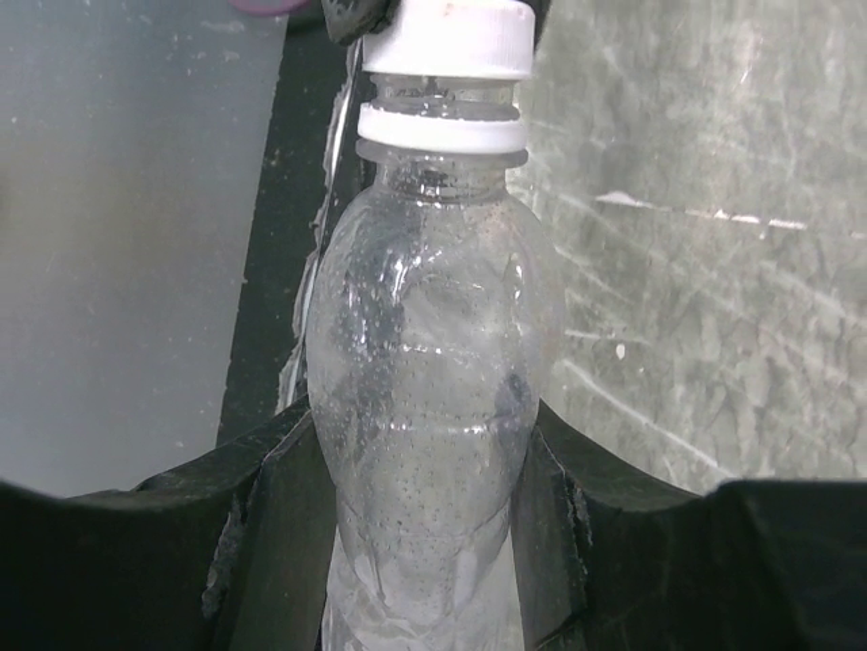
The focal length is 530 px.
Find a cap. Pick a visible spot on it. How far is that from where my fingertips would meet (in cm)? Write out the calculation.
Where the fingertips would meet: at (424, 389), depth ≈ 14.9 cm
Cap: at (470, 40), depth ≈ 8.0 cm
Forward = object depth − fingertip depth = 8.0 − 14.9 = -6.9 cm
Right of the fingertips ≈ 0.9 cm
Down from the fingertips ≈ -6.1 cm
Total distance = √(forward² + right² + down²) = √((-6.9)² + 0.9² + (-6.1)²) = 9.3 cm
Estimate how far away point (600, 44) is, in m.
0.31
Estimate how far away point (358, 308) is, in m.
0.09
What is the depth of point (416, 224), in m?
0.09
